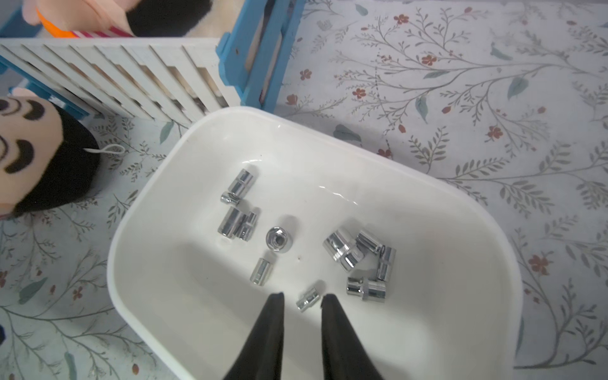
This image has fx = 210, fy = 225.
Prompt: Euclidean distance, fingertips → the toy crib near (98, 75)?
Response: 30.2 centimetres

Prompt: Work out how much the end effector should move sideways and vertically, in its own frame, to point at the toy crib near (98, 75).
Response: left 22.0 centimetres, then up 8.5 centimetres

